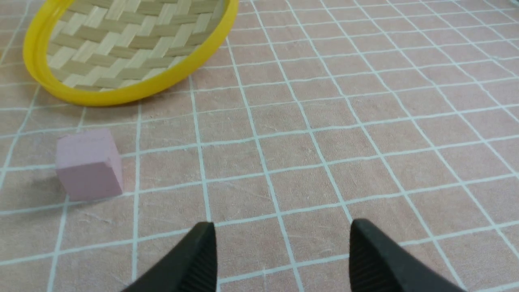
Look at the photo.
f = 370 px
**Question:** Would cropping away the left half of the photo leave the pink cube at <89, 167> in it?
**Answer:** No

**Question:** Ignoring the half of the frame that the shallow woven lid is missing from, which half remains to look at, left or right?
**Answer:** Left

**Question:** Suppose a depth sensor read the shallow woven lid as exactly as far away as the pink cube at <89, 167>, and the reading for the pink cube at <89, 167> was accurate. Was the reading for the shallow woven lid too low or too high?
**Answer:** Too low

